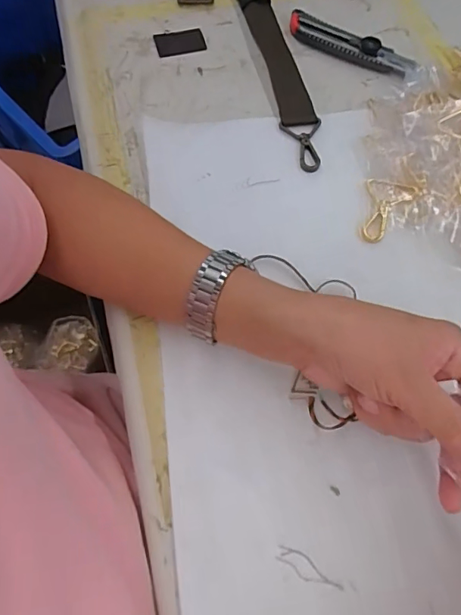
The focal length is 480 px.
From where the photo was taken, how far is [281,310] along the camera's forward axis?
320 mm

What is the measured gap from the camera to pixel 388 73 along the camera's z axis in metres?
0.50

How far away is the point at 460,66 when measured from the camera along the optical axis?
500 millimetres

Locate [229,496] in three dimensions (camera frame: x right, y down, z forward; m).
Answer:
(-0.001, 0.131, 0.353)

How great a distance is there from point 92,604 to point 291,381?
0.18m

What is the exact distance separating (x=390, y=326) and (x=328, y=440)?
106 mm

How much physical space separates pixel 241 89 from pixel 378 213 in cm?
19.4

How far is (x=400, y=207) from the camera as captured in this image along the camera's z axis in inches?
17.08

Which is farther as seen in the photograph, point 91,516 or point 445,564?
point 445,564

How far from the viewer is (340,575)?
0.34m

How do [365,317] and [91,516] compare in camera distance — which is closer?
[91,516]

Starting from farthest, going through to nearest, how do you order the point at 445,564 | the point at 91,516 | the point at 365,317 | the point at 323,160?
the point at 323,160 > the point at 445,564 > the point at 365,317 > the point at 91,516

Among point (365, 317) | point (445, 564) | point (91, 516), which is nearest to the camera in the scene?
point (91, 516)

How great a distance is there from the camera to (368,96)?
0.49 meters

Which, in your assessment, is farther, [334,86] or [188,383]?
[334,86]

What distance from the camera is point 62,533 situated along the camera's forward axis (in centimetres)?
25.6

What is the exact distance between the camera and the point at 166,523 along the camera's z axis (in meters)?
0.34

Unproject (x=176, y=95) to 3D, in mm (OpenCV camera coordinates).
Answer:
(-56, -219, 480)

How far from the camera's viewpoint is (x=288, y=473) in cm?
35.8

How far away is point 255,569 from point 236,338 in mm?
152

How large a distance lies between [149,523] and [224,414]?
0.289ft

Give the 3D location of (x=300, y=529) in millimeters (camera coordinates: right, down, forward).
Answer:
(48, 151, 349)

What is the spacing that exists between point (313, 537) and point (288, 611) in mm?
46
